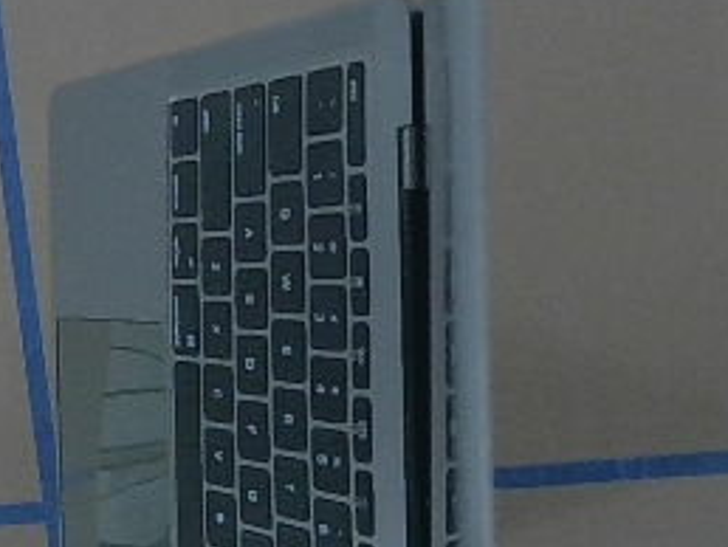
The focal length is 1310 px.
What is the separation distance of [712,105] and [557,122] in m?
0.063

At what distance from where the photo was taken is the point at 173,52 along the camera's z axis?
0.591 m

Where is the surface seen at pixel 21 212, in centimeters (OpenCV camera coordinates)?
(-15.8, -2.8, 60.6)

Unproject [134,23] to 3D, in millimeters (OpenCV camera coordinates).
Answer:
(-103, -112, 592)

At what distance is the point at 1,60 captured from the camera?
60.8 centimetres

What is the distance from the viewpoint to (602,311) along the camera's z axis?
0.548 metres

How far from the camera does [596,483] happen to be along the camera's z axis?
54.9cm

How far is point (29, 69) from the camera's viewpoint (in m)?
0.605

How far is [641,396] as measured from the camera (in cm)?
54.5

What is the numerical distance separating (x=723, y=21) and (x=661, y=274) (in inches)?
4.18

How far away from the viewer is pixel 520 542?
555 mm

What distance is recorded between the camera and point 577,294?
1.804ft

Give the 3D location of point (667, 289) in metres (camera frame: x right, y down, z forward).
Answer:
(0.126, 0.006, 0.541)

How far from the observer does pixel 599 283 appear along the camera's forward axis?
54.8 centimetres
